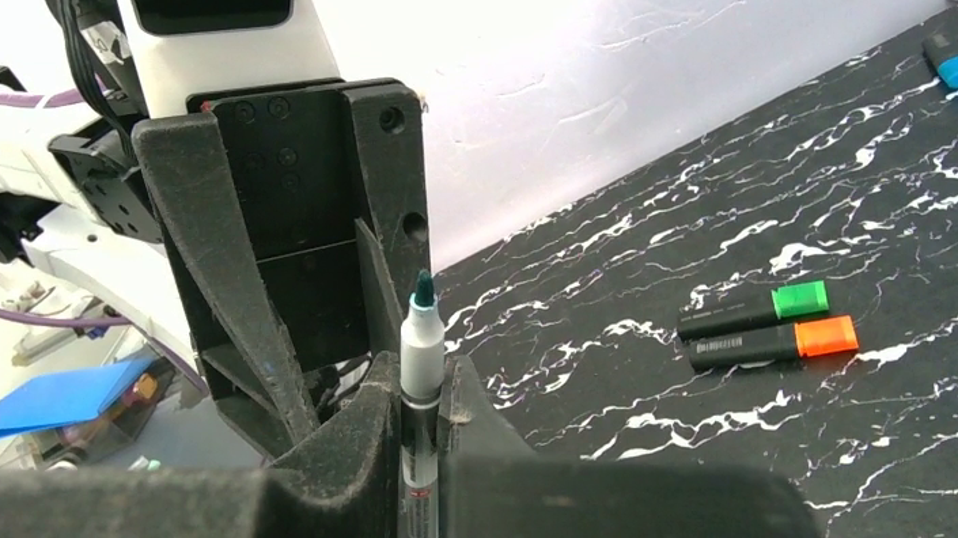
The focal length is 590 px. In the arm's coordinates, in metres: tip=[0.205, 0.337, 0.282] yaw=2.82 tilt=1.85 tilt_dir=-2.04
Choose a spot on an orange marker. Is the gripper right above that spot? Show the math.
Orange marker: at (772, 345)
Going straight down, the gripper lands: below the image
Error right in the image ≈ 0.134 m
Error up in the image ≈ 0.208 m
Image right, in the arm's axes = (cos(yaw), sin(yaw)) = (cos(2.82), sin(2.82)) = (-0.949, 0.316)
Image up, in the arm's axes = (-sin(yaw), cos(yaw)) = (-0.316, -0.949)
Move = error right · image right + error up · image up = 0.134 · (-0.949, 0.316) + 0.208 · (-0.316, -0.949) = (-0.193, -0.155) m
Goal = tip + move = (0.205, 0.337) + (-0.193, -0.155) = (0.012, 0.182) m
Distance to move = √((-0.193)² + (-0.155)²) = 0.248 m
Lined up (within 0.02 m)? 0.248 ≥ 0.02, so no
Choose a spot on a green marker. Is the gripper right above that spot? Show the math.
Green marker: at (753, 313)
Going straight down, the gripper lands: below the image
Error right in the image ≈ 0.137 m
Error up in the image ≈ 0.246 m
Image right, in the arm's axes = (cos(yaw), sin(yaw)) = (cos(2.82), sin(2.82)) = (-0.949, 0.316)
Image up, in the arm's axes = (-sin(yaw), cos(yaw)) = (-0.316, -0.949)
Move = error right · image right + error up · image up = 0.137 · (-0.949, 0.316) + 0.246 · (-0.316, -0.949) = (-0.208, -0.190) m
Goal = tip + move = (0.205, 0.337) + (-0.208, -0.190) = (-0.003, 0.147) m
Distance to move = √((-0.208)² + (-0.190)²) = 0.282 m
Lined up (within 0.02 m)? 0.282 ≥ 0.02, so no
